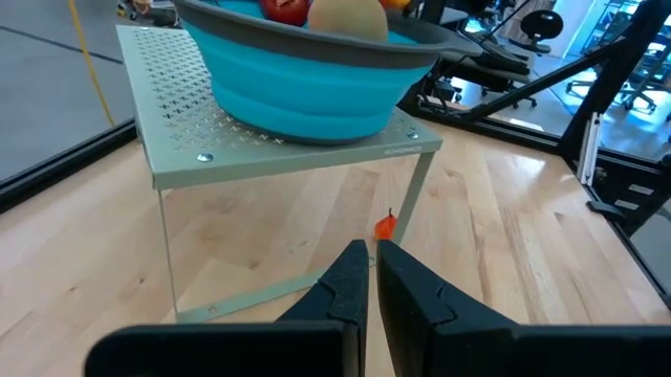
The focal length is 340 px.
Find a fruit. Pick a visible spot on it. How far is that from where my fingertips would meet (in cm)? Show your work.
Where the fingertips would meet: pixel (369, 251), depth ≈ 11.0 cm
Fruit: pixel (346, 17), depth ≈ 21.0 cm
Forward = object depth - fingertip depth = 21.0 - 11.0 = 10.0 cm
Right of the fingertips ≈ -0.5 cm
Down from the fingertips ≈ -12.8 cm
Distance = √(forward² + right² + down²) = √(10.0² + (-0.5)² + (-12.8)²) = 16.3 cm
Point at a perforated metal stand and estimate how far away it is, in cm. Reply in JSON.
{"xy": [203, 150], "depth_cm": 21.4}
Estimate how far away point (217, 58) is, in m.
0.20
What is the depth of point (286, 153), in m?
0.23
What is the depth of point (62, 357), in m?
0.24
